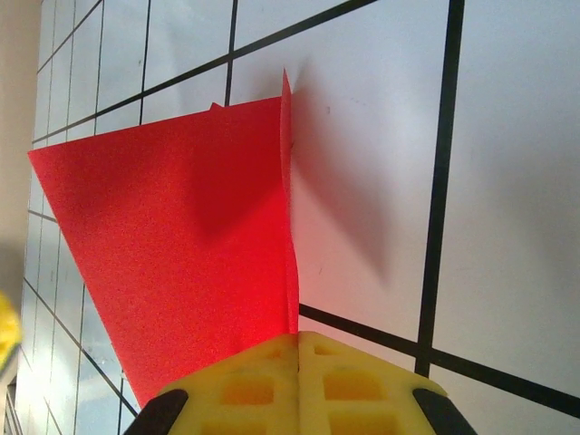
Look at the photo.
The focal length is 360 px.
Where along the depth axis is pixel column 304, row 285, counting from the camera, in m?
0.122 m

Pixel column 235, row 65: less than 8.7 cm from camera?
no

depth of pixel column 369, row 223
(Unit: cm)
10.5 cm

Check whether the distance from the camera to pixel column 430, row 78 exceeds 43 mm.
yes

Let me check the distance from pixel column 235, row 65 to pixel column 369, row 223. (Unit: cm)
9.9 cm

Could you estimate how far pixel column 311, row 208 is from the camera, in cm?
12.1 cm

